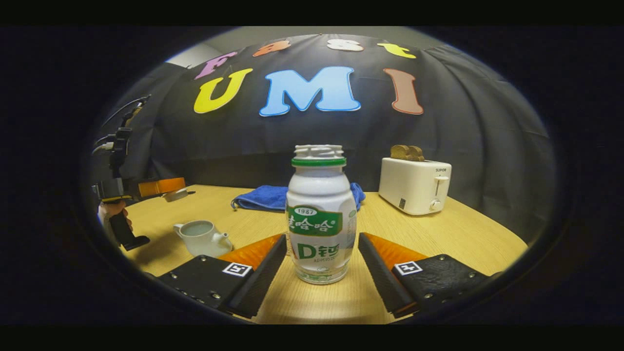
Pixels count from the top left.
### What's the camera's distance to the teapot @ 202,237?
138 millimetres

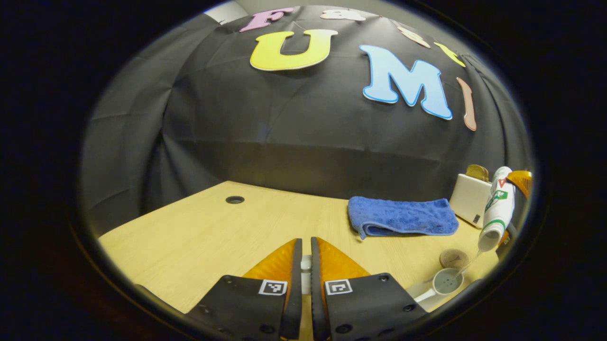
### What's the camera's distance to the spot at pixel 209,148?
577 millimetres

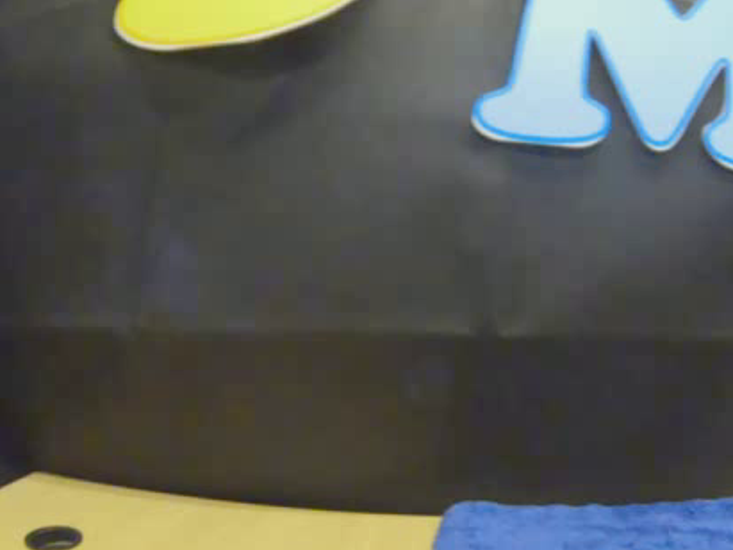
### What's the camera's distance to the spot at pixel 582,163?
516 millimetres

